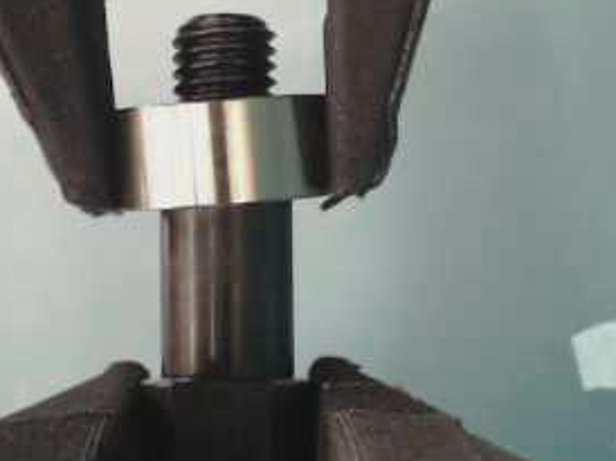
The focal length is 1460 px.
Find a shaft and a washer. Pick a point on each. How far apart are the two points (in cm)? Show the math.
Shaft: at (225, 311), depth: about 16.1 cm
Washer: at (216, 156), depth: about 15.7 cm
Offset across the image: about 1.7 cm
Depth offset = 16.1 - 15.7 = 0.4 cm
Distance = sqrt(offset across the image^2 + depth offset^2) = sqrt(1.7^2 + 0.4^2) = 1.7 cm
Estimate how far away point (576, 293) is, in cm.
24.8
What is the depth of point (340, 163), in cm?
15.7
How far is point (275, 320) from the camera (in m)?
0.16
